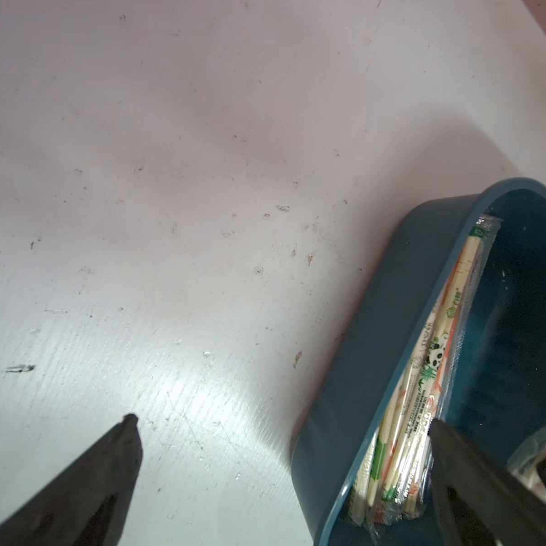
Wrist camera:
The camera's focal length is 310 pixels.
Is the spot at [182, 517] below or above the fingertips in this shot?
below
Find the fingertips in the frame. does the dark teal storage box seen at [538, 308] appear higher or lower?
higher
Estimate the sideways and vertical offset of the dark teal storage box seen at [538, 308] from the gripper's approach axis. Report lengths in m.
0.217 metres to the right / 0.055 metres down
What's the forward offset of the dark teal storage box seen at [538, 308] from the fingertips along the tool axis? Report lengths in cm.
15.2 centimetres
